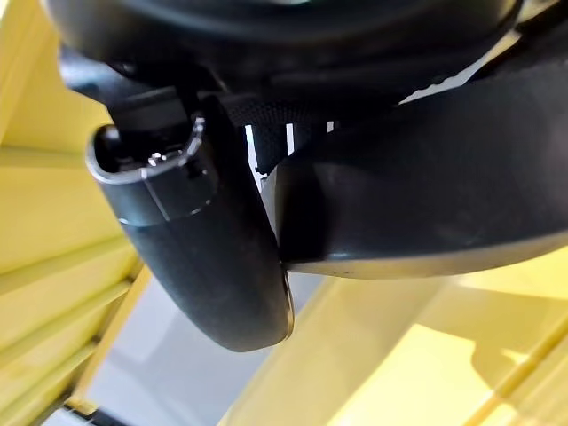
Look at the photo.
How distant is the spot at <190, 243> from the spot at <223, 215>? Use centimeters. 1 centimeter
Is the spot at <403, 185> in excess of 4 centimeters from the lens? yes
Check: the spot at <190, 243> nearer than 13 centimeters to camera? yes
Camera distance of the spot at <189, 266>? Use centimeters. 7 centimeters
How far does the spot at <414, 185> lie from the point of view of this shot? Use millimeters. 64 millimeters
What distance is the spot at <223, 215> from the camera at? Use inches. 3 inches
